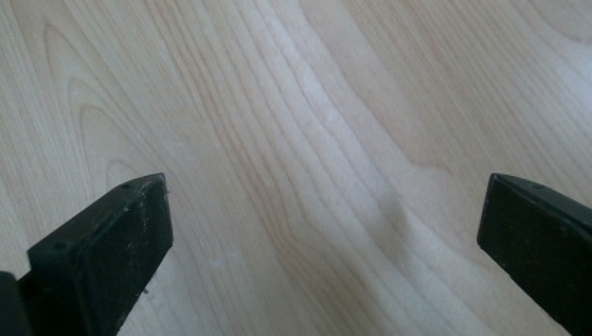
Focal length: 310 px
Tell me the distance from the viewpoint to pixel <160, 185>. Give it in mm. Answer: 86
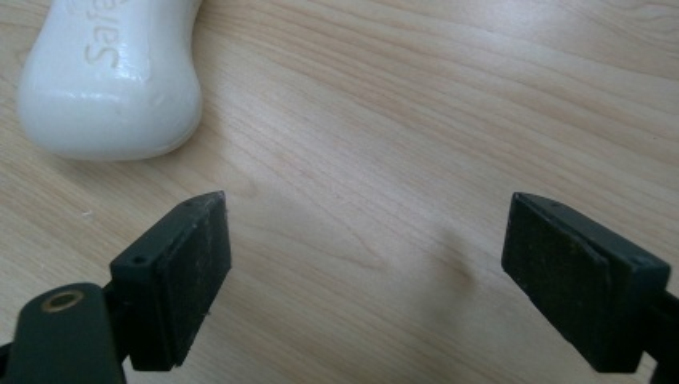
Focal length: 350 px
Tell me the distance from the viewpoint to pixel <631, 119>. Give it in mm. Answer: 132
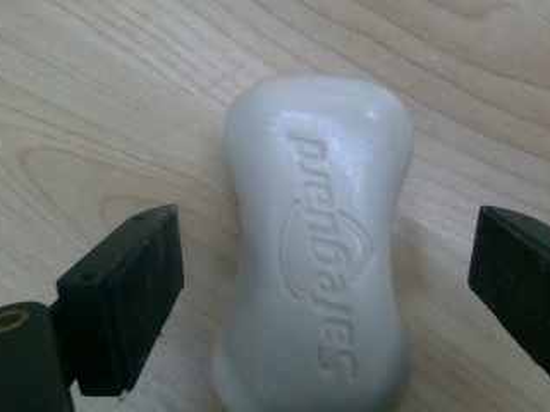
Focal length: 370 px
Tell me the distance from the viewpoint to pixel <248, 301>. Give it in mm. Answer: 90
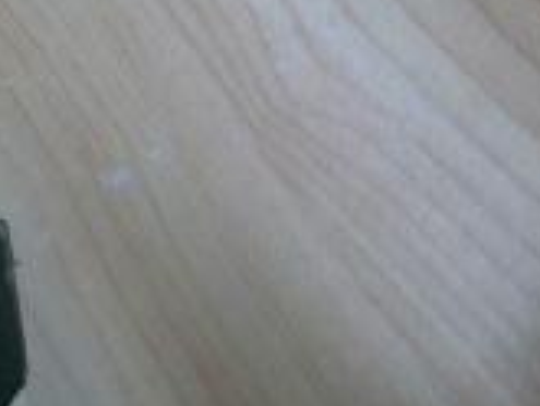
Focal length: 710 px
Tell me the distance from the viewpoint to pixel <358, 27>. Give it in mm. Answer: 132
